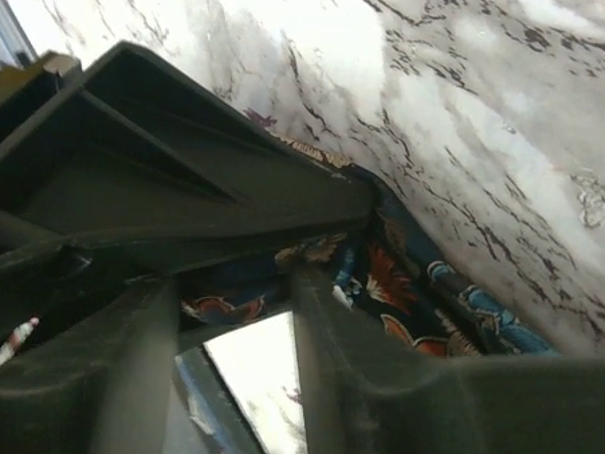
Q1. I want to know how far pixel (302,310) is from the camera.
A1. approx. 4.2 inches

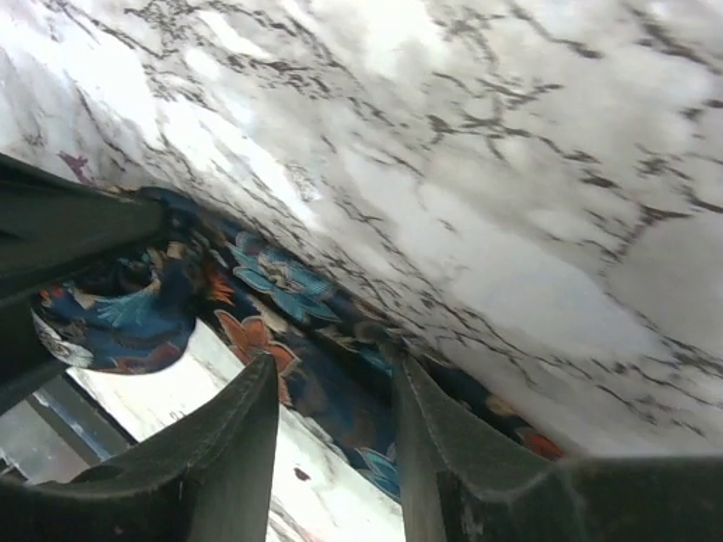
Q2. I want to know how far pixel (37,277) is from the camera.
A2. approx. 5.6 inches

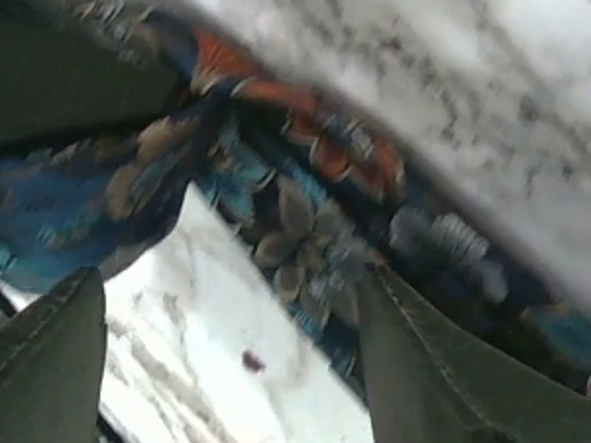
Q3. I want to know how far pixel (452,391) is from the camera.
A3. approx. 3.4 inches

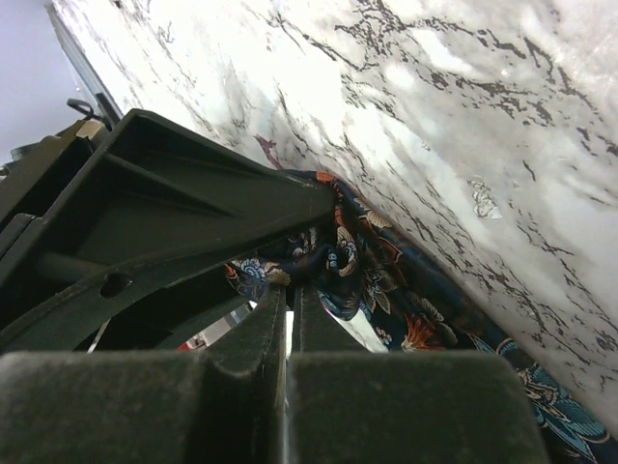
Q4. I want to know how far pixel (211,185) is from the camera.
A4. approx. 5.4 inches

